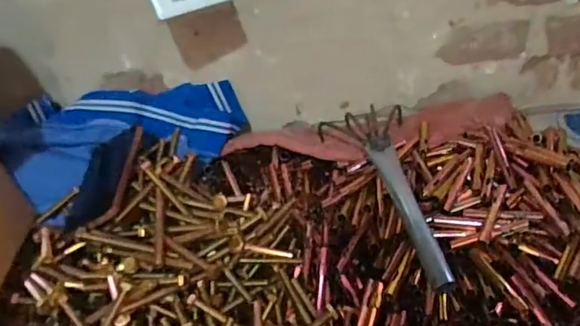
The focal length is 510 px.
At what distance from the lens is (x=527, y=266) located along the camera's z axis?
0.488 m

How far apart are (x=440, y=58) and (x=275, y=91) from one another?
23.3 cm

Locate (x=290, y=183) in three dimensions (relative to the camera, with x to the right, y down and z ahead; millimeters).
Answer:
(2, 27, 644)

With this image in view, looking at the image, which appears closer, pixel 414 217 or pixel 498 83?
pixel 414 217

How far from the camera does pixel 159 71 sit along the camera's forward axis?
0.736m

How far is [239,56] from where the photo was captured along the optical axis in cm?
72.1

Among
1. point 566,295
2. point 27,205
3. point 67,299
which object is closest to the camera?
point 566,295

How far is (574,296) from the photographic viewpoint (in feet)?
1.443

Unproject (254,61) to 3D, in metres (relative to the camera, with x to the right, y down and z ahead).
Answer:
(-0.045, -0.138, 0.721)

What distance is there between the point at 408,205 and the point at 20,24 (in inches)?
21.94

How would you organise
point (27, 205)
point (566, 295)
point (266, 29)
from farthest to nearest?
point (266, 29), point (27, 205), point (566, 295)

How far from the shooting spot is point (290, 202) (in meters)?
0.603

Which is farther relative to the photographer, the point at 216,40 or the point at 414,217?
the point at 216,40

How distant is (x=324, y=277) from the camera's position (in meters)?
0.543

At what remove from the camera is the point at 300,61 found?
71.1cm

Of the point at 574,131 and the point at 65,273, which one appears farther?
the point at 574,131

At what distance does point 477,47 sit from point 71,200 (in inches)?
22.00

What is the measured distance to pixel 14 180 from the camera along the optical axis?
643 millimetres

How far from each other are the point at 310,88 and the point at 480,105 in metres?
0.239

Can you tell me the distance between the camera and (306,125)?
2.441 feet

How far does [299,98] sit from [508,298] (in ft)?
1.308

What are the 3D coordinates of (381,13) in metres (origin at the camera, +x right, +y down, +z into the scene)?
(0.125, -0.198, 0.684)

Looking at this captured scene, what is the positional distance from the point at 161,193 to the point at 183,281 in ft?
0.360
